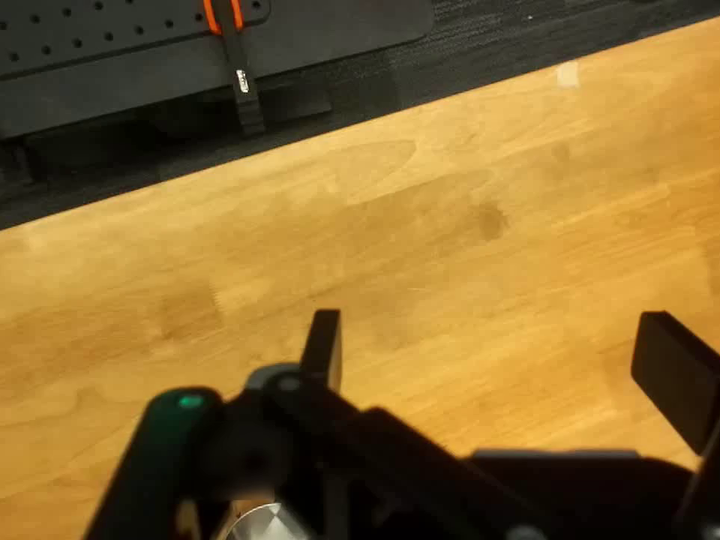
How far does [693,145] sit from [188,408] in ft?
2.06

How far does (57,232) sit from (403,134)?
0.32 meters

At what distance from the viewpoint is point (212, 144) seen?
124.2 centimetres

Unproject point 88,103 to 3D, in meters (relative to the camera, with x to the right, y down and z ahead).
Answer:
(-0.251, -0.154, 0.524)

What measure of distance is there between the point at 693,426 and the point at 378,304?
1.372ft

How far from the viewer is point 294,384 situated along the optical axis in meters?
0.12

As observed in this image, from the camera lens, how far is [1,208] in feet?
3.95

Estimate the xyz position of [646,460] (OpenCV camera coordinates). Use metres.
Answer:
(0.050, 0.033, 0.093)

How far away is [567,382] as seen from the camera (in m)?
0.58

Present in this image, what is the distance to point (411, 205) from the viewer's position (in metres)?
0.54

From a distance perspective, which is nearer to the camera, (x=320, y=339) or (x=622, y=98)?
(x=320, y=339)

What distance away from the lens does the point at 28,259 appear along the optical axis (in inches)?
19.36

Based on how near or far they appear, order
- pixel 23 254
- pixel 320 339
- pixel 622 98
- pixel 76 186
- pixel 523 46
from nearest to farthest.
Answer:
pixel 320 339, pixel 23 254, pixel 622 98, pixel 76 186, pixel 523 46

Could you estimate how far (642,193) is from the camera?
56.9cm

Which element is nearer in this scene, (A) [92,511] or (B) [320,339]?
(B) [320,339]

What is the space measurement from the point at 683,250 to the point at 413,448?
60.5 cm

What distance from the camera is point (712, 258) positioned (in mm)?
590

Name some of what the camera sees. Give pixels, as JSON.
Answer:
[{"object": "cup", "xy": [267, 524]}]
